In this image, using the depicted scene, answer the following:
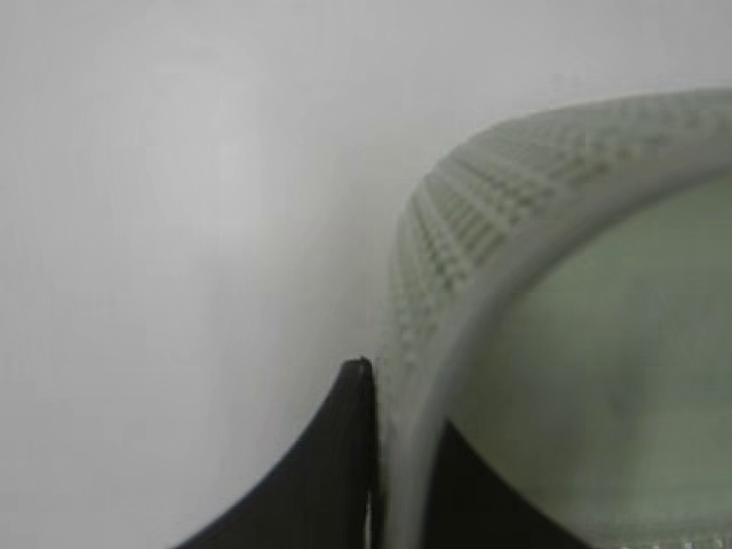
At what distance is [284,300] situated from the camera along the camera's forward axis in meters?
0.242

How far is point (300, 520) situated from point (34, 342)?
0.666ft

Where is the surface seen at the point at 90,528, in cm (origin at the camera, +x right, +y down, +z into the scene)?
(-12.0, 11.9, 24.8)

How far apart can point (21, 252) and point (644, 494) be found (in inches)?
9.44

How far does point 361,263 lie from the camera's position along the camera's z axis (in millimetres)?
245

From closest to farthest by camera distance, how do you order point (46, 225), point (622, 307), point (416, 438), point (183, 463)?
point (416, 438), point (622, 307), point (46, 225), point (183, 463)

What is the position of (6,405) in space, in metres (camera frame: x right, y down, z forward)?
(-0.145, 0.060, 0.229)

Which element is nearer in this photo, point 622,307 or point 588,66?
point 622,307

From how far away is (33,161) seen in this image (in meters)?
0.212

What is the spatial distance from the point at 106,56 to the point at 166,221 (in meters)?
0.064

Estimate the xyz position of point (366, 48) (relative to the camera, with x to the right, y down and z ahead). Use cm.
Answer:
(0.0, -8.3, 22.7)

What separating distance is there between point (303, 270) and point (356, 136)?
6.1 centimetres

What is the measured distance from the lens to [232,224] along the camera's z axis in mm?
231

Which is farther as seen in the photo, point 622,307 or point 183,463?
point 183,463

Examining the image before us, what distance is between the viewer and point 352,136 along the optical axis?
232 millimetres

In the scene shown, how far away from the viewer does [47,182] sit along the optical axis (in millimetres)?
215

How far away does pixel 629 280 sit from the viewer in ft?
0.565

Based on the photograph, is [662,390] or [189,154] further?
[189,154]

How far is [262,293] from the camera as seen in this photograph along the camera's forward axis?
0.787 ft

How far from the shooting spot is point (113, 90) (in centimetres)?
21.3

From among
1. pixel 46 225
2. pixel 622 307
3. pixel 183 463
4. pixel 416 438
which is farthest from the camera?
pixel 183 463

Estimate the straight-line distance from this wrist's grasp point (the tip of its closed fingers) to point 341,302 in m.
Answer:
0.127

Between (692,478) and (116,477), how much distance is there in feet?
0.734

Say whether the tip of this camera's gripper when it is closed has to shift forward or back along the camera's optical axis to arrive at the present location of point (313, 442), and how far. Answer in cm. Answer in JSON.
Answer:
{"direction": "back", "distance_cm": 3.6}

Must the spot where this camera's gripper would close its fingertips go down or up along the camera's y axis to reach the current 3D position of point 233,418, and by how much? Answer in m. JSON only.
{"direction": "down", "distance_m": 0.040}

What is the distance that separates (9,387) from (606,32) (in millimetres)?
287

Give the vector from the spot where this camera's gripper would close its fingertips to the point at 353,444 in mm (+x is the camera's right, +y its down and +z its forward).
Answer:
(-4, -3, -35)
